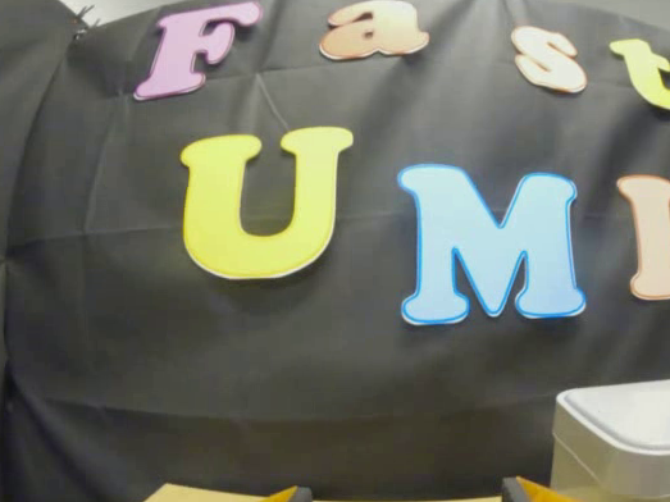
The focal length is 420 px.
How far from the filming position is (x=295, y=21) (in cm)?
87.6

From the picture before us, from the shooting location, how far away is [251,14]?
89.7 centimetres

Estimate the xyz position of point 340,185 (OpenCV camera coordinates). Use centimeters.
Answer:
(0.8, -14.4, 77.4)

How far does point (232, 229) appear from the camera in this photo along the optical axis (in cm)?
76.8

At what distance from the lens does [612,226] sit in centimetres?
71.1

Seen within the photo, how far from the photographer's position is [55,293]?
778 mm

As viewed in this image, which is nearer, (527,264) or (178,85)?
(527,264)

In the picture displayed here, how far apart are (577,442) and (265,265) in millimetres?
599

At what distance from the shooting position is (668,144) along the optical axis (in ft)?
2.404

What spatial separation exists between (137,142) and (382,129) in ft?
1.790

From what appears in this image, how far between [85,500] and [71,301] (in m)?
0.545

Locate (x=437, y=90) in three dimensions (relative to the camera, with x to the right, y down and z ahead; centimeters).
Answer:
(20.4, -39.9, 80.1)

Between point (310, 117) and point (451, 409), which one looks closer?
point (451, 409)

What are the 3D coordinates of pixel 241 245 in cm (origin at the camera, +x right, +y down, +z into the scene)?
(-17.7, -1.6, 76.1)

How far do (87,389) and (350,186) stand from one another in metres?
0.743

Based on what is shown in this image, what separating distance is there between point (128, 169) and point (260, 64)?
39.4 centimetres

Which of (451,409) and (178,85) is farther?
(178,85)

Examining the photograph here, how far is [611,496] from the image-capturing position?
235mm

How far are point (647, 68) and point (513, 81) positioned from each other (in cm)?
46.0

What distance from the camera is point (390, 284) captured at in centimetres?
72.2

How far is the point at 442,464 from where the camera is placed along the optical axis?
25.76 inches
